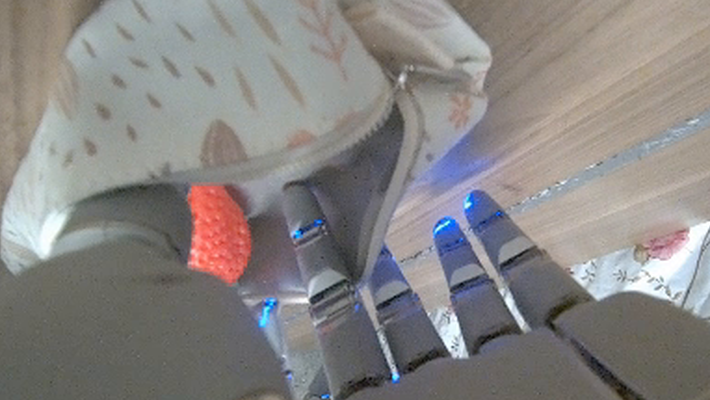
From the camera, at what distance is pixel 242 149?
0.081m

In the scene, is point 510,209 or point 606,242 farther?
point 606,242

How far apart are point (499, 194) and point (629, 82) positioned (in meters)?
0.092

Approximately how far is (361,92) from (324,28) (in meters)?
0.011

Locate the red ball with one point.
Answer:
(216, 227)

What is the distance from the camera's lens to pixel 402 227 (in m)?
0.260

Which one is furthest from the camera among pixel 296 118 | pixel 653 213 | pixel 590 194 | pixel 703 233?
pixel 703 233

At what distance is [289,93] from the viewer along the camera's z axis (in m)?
0.080

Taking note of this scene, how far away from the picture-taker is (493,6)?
4.32 inches

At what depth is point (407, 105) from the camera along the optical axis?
0.314 feet

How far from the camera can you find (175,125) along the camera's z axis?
0.267 feet

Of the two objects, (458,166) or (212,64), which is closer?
(212,64)

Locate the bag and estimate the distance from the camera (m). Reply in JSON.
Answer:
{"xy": [236, 56], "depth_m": 0.081}

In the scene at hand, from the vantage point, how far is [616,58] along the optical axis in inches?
5.19

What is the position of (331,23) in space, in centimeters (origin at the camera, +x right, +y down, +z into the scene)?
(-0.3, -2.9, 8.1)

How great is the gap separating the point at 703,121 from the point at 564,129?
7.5 centimetres

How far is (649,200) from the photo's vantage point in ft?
0.896

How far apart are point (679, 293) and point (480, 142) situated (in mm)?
360

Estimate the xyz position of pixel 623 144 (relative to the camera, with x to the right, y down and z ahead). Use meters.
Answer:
(0.130, -0.025, 0.188)
